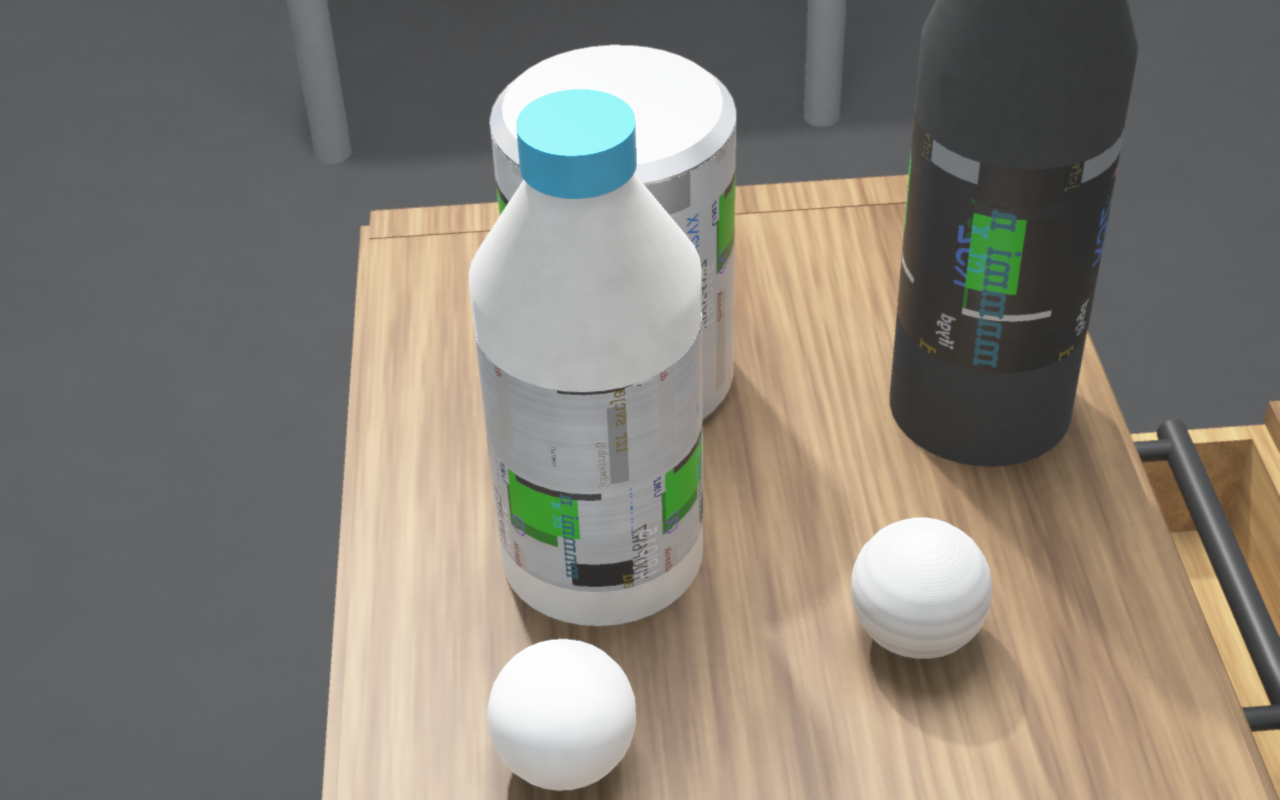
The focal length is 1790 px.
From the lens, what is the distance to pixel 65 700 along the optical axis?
38.91 inches

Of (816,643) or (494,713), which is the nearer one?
(494,713)

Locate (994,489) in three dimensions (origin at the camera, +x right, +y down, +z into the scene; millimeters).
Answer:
(112, 28, 565)

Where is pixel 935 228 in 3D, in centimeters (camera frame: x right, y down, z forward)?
(8.7, -5.0, 52.4)

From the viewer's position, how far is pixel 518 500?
1.656 feet

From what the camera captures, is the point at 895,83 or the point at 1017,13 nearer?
the point at 1017,13

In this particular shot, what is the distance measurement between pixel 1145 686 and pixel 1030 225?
0.135 meters

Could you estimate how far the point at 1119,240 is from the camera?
126.9 centimetres

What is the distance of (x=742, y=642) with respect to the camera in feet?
1.712

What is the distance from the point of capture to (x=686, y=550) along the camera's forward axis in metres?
0.526

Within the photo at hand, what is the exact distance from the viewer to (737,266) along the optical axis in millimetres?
654

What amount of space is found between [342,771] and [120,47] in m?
1.145

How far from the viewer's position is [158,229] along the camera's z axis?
1.311 metres

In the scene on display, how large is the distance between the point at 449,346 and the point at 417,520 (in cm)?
8.4

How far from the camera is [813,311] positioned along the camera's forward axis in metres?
0.633

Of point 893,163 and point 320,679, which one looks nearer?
point 320,679

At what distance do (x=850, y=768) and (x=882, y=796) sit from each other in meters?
0.012
